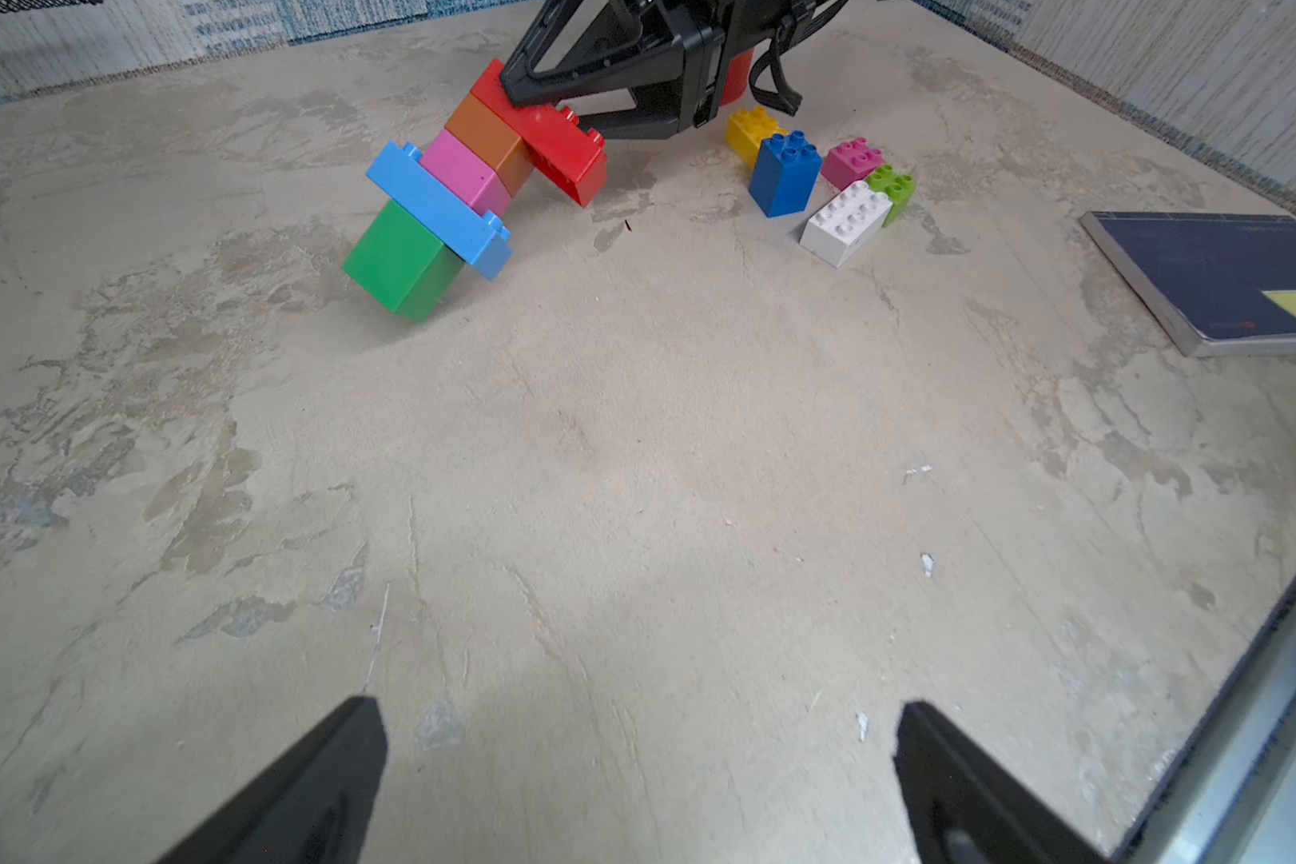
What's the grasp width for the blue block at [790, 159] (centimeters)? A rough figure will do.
The true width of the blue block at [790, 159] is 4 cm.
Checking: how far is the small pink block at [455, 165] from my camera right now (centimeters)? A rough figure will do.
The camera sees the small pink block at [455, 165] at a depth of 25 cm.
